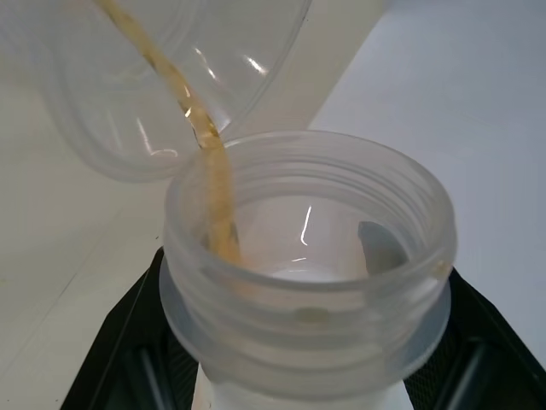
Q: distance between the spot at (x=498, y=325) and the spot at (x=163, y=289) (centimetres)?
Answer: approx. 6.7 centimetres
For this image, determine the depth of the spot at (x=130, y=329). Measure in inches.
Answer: approx. 2.4 inches
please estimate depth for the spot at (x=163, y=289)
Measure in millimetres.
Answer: approx. 69 millimetres
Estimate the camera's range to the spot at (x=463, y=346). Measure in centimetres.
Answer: approx. 6.4 centimetres
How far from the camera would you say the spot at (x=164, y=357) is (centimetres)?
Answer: approx. 6.3 centimetres
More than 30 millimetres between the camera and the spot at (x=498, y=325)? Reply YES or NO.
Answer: YES
